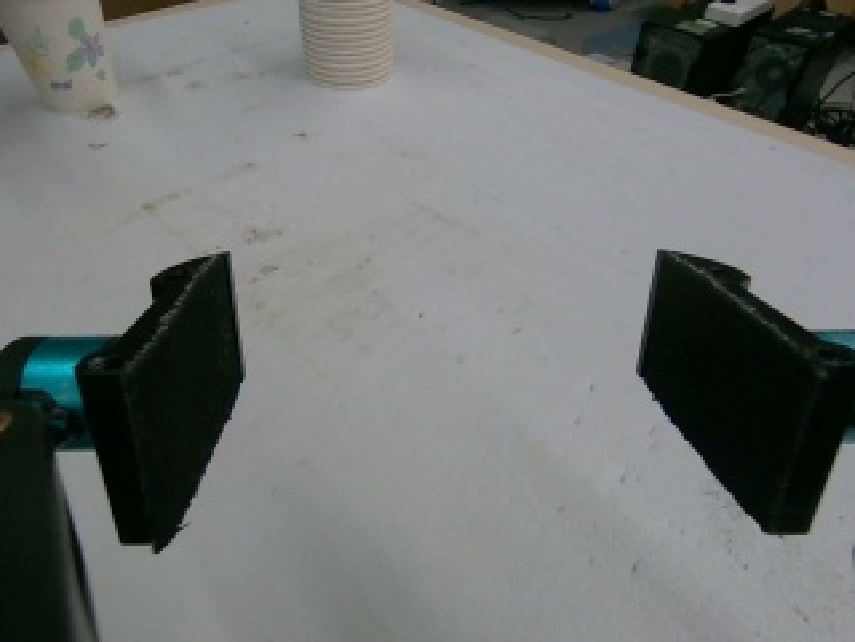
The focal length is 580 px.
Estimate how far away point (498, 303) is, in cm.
27.9
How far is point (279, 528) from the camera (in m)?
0.199
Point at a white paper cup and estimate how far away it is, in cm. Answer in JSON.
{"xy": [54, 33], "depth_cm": 38.6}
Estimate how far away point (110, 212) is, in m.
0.332
